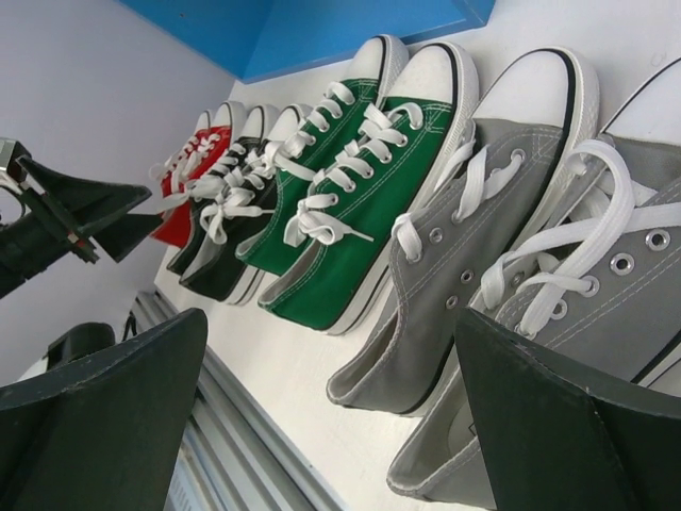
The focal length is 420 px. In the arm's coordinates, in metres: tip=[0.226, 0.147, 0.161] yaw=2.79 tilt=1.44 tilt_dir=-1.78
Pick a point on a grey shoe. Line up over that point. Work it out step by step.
Grey shoe: at (599, 303)
Where the gripper would land: (520, 382)
Gap right in the picture: about 0.064 m
Gap up in the picture: about 0.013 m
Picture right, in the arm's axes = (cos(yaw), sin(yaw)) = (cos(2.79), sin(2.79)) = (-0.939, 0.344)
Picture up, in the arm's axes = (-sin(yaw), cos(yaw)) = (-0.344, -0.939)
Move = gap right * picture right + gap up * picture up = 0.064 * (-0.939, 0.344) + 0.013 * (-0.344, -0.939) = (-0.065, 0.010) m
Goal = tip + move = (0.226, 0.147) + (-0.065, 0.010) = (0.161, 0.157) m
Distance to move = sqrt((-0.065)^2 + 0.010^2) = 0.066 m
Already lined up (within 0.02 m)? 0.066 >= 0.02, so no
